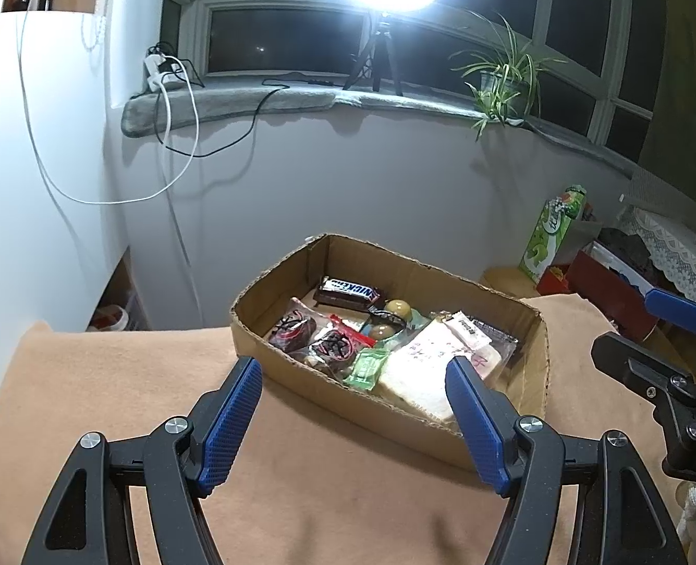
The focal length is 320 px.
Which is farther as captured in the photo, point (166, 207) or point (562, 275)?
point (562, 275)

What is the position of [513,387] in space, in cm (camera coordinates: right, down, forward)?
(15.8, 10.1, 26.7)

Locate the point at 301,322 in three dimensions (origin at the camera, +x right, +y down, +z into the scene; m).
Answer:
(-0.039, 0.034, 0.268)

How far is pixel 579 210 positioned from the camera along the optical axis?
719 millimetres

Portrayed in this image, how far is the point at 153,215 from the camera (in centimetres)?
59.6

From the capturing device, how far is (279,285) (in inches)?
12.24

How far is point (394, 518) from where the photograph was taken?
18.3cm

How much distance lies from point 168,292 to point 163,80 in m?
0.505

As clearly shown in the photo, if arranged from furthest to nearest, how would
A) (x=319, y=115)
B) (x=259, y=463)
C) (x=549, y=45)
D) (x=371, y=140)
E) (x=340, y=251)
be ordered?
(x=549, y=45) → (x=371, y=140) → (x=319, y=115) → (x=340, y=251) → (x=259, y=463)

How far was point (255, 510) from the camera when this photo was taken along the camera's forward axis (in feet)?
0.580

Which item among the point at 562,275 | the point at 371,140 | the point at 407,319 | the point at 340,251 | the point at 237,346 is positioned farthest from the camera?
the point at 562,275

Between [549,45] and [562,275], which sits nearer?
[562,275]

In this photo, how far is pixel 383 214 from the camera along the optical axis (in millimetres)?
720

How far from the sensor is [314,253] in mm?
347

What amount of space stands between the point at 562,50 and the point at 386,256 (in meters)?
1.834

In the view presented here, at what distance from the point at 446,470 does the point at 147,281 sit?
762mm

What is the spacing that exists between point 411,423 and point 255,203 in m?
0.568

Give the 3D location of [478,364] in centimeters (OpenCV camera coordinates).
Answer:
(10.8, 6.8, 24.3)

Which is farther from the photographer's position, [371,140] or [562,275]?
[562,275]

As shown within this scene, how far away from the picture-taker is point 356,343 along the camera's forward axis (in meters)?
0.270

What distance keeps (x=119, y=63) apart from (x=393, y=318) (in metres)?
0.705

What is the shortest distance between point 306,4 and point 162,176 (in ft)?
3.165

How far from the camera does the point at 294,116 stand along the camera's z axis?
0.547m
